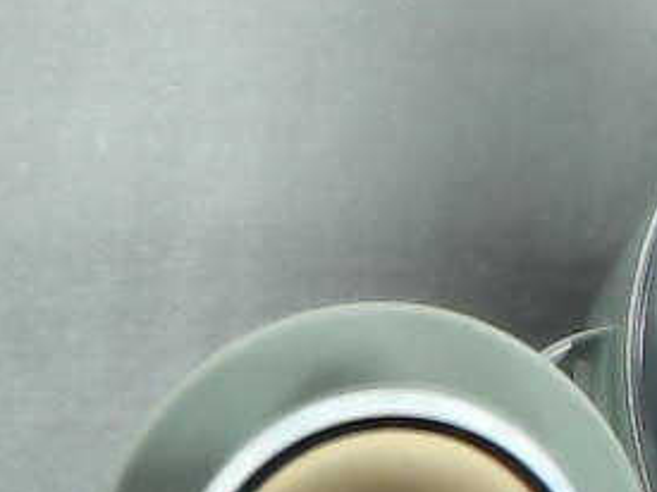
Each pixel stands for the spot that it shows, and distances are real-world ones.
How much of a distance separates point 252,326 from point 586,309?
14.1cm

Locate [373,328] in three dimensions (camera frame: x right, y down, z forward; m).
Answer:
(0.005, 0.010, 0.125)

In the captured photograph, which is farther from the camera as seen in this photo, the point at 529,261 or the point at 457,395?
the point at 529,261

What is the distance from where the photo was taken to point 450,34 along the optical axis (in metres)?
0.499

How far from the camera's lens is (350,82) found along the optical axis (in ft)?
1.631

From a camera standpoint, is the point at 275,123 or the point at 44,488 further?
the point at 275,123

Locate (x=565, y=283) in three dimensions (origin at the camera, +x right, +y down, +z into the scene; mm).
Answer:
(99, 15, 449)

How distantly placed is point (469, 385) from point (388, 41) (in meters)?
0.397

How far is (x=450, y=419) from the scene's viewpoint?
10.9 centimetres

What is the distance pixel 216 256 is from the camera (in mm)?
475

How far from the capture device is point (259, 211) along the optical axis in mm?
480

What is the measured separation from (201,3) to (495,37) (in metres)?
0.139

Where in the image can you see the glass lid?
(46, 130)

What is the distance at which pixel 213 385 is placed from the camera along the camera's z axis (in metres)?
0.128

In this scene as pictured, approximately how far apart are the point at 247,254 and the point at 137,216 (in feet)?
0.174

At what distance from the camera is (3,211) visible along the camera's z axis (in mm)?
496

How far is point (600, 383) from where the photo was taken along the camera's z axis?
31.2 centimetres

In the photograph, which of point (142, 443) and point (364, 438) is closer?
point (364, 438)
